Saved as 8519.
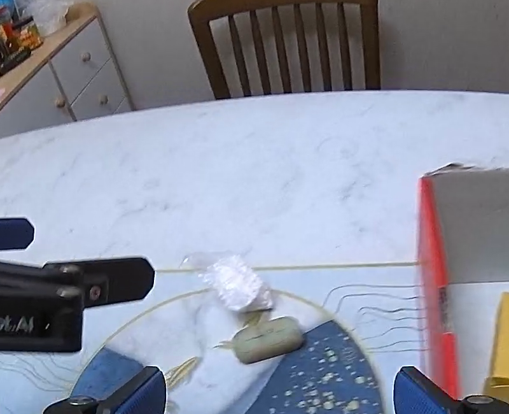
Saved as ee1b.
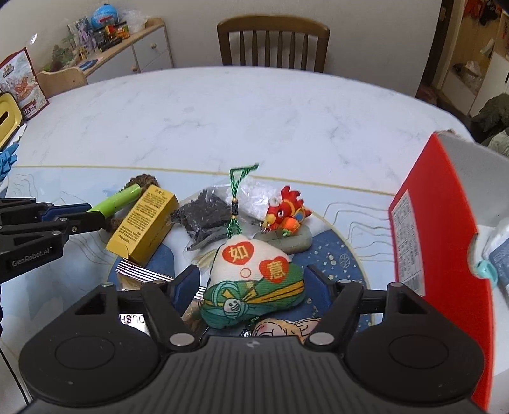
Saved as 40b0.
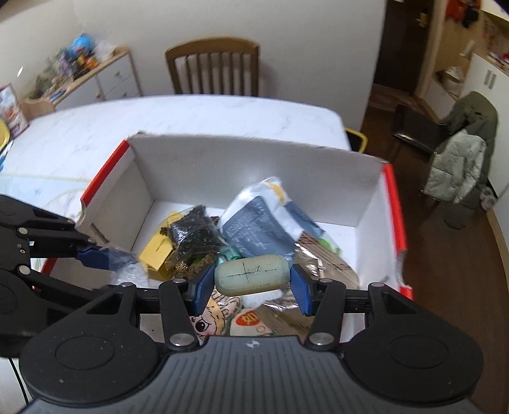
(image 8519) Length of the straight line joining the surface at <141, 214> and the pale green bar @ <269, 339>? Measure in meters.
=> 0.23 meters.
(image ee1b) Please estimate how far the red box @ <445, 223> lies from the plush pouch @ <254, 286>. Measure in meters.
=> 0.14 meters.
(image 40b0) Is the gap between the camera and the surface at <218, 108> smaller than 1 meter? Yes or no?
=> Yes.
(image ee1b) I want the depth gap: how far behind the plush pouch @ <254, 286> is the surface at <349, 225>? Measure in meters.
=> 0.07 meters.
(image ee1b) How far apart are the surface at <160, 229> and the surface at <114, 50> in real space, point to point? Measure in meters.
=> 0.83 meters.
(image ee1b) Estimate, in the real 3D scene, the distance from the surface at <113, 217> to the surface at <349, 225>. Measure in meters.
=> 0.24 meters.
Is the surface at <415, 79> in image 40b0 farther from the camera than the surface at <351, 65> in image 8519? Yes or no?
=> Yes.
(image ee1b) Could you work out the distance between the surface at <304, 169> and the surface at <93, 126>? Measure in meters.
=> 0.38 meters.
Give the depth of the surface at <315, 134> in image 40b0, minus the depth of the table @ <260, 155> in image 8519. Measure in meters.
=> -0.14 meters.
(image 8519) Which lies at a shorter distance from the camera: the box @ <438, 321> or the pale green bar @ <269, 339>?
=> The box.
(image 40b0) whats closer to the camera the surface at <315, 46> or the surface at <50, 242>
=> The surface at <50, 242>.
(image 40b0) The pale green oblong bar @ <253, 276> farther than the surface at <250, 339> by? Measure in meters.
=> 0.08 meters.
